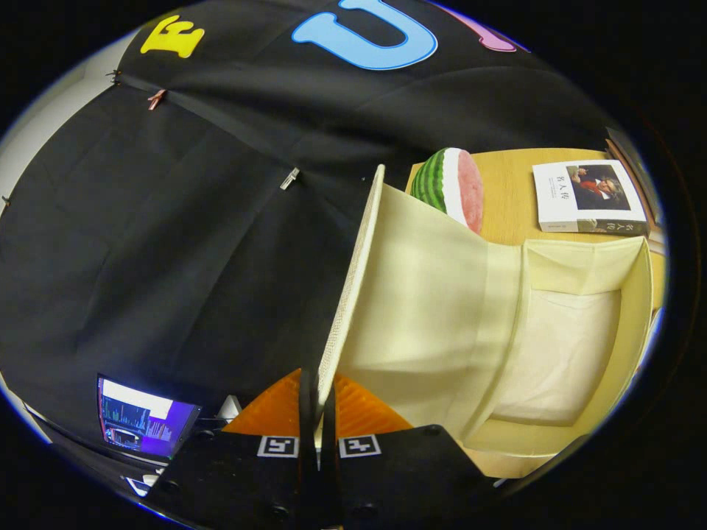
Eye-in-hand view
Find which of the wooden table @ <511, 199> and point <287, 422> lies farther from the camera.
The more distant is the wooden table @ <511, 199>.

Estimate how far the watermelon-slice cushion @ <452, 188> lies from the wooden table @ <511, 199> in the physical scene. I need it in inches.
Roughly 6.6 inches.

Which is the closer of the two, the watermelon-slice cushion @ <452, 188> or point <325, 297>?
Should be the watermelon-slice cushion @ <452, 188>.

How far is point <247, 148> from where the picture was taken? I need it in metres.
I'd say 0.785 metres.

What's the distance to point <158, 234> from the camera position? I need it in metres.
Depth: 0.597 metres.

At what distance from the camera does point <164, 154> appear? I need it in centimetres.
It's 58.1 centimetres away.

